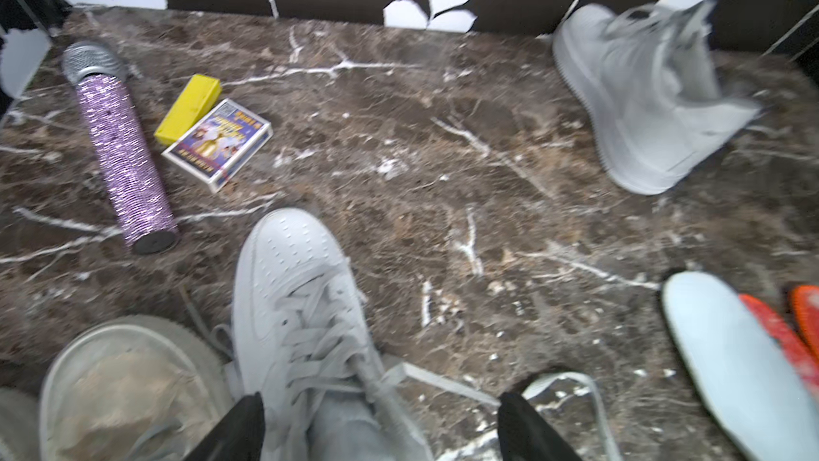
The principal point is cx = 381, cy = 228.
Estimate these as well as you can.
Prompt: With axes x right, y down, z forward, give the vector in metres that goes from the camera to the mic.
Response: -0.280, -0.145, 0.321

Prompt: Using a camera-centered coordinate system with x right, y down, z forward, where is the shoe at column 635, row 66, in metres?
Response: 0.283, -0.159, 0.352

